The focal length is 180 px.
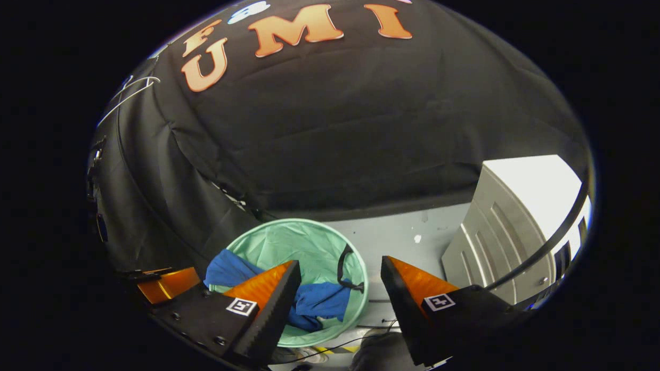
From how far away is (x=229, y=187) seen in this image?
946 mm

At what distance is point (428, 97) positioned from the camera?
1.950 feet

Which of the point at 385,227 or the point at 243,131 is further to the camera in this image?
the point at 385,227

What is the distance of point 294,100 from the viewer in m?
0.65

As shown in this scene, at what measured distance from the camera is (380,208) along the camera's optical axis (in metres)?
1.10

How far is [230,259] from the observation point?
374 mm

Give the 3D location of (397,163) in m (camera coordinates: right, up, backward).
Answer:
(0.359, 0.138, -0.853)

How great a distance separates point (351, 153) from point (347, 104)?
0.912ft

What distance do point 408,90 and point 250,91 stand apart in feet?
2.31

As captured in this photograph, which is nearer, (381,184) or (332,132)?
(332,132)

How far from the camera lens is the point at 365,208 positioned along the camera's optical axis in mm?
1102

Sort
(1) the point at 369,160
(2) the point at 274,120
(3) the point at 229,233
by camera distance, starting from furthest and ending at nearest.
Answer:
(3) the point at 229,233, (1) the point at 369,160, (2) the point at 274,120

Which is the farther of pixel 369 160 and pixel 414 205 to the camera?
pixel 414 205

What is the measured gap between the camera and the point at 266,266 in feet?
1.59

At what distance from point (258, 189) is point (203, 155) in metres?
0.43

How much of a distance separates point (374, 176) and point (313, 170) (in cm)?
33.4

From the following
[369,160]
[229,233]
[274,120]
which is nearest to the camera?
[274,120]

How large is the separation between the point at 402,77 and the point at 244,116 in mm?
745

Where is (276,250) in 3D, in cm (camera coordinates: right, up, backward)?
(-18.5, -25.0, -52.6)

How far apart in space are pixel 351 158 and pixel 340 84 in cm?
41.8

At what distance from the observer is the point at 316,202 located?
1.05 m

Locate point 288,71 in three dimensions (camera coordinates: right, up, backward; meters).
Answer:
(-0.178, 0.552, -0.553)

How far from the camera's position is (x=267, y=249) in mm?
506
